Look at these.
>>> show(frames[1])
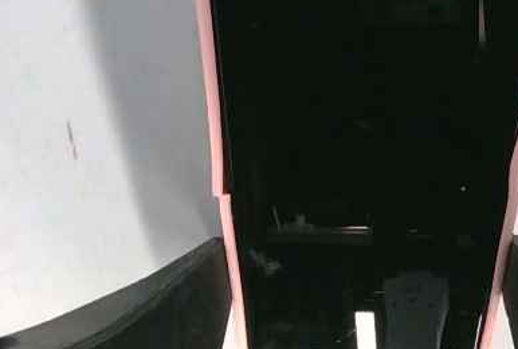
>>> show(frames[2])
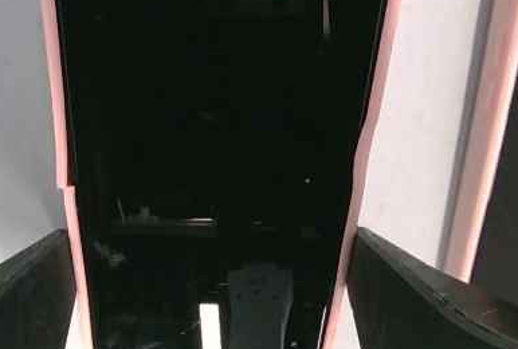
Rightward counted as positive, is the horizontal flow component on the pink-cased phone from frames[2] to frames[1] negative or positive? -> positive
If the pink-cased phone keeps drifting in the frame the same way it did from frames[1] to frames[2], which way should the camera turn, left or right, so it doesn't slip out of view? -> left
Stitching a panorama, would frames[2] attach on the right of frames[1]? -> yes
